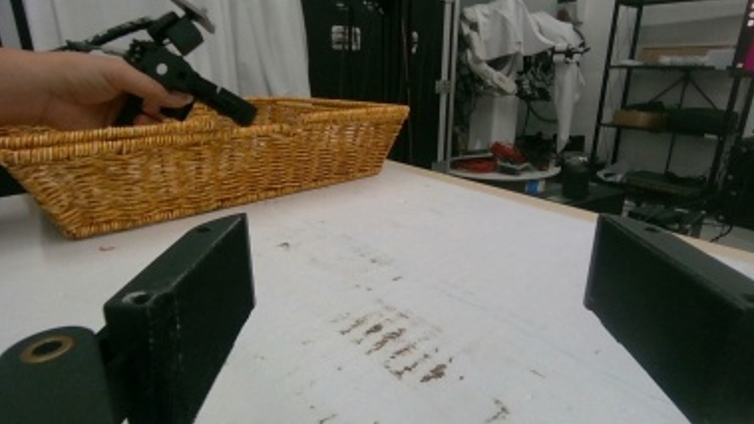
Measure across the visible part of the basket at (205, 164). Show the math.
Physical size ≈ 36.1 cm
Opposite edges: (23, 184), (393, 142)
Size in pixels = √((393 − 23)² + (184 − 142)²) = 372 px
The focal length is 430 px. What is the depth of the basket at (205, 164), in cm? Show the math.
Depth = focal length × physical size / size in pixels = 430 × 36.1 / 372 = 41.7 cm
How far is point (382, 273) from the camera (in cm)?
29.3
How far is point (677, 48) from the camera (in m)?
2.437
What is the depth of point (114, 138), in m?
0.330
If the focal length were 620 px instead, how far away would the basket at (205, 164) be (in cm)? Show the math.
Depth = focal length × physical size / size in pixels = 620 × 36.1 / 372 = 60.2 cm
